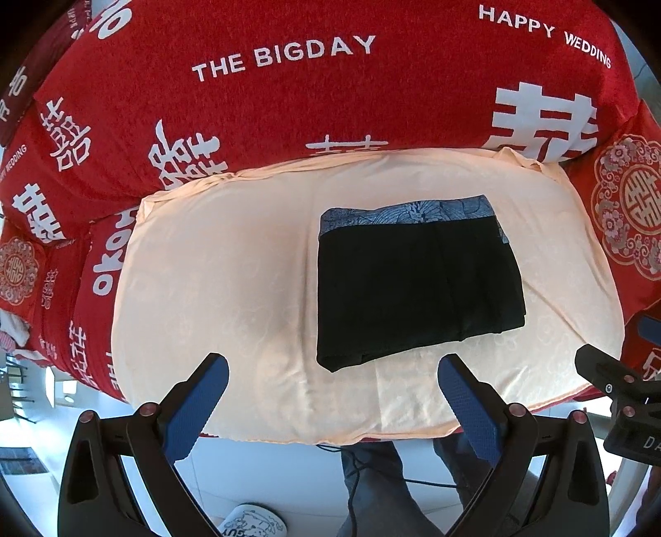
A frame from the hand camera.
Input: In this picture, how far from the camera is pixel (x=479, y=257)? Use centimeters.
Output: 29.4 cm.
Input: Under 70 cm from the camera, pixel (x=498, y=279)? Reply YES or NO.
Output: YES.
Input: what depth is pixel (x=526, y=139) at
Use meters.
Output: 0.348 m.
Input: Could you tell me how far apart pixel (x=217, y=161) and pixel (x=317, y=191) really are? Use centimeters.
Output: 22.1 cm.
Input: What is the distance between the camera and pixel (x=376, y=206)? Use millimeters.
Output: 430 mm.
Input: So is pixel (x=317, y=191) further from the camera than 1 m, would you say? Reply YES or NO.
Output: NO.
